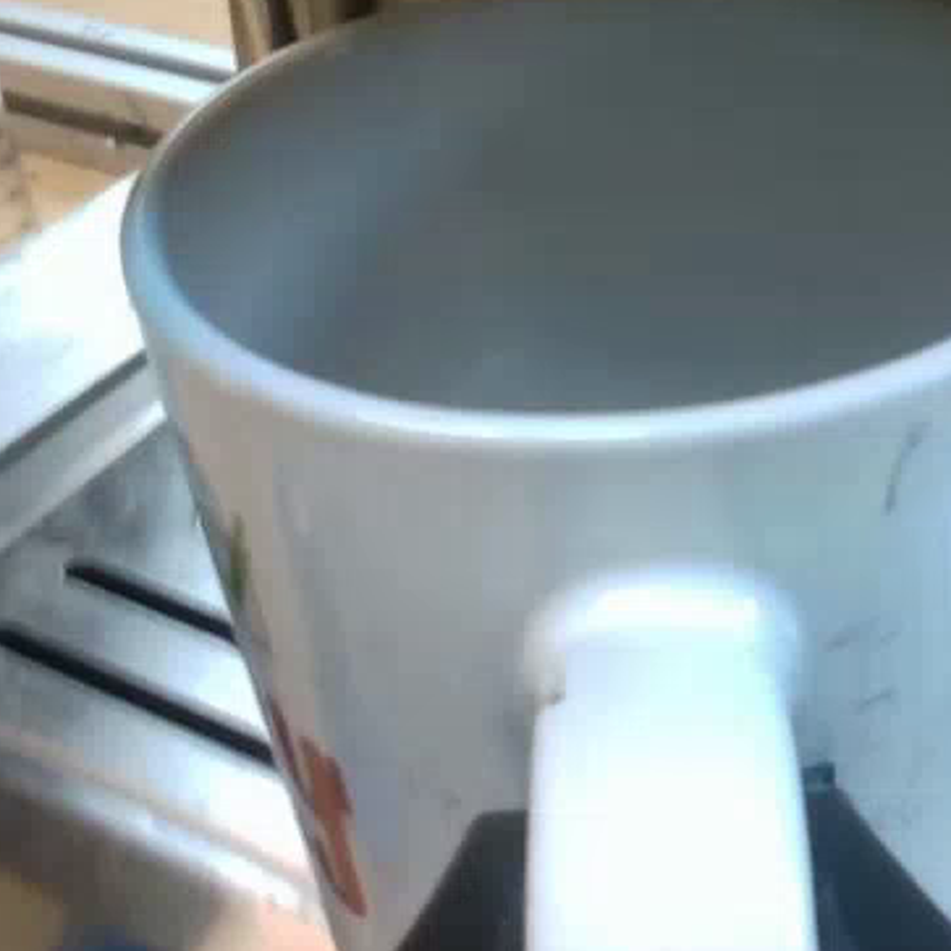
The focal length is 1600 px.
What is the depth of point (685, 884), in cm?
8.8
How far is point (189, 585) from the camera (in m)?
0.238
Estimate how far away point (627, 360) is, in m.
0.174
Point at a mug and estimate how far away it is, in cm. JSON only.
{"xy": [640, 336], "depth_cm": 17.3}
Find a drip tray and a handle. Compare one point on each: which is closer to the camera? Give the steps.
Drip tray: pixel (40, 821), depth ≈ 20.9 cm
Handle: pixel (669, 860), depth ≈ 8.9 cm
Depths: 8.9 < 20.9
Closer to the camera: handle
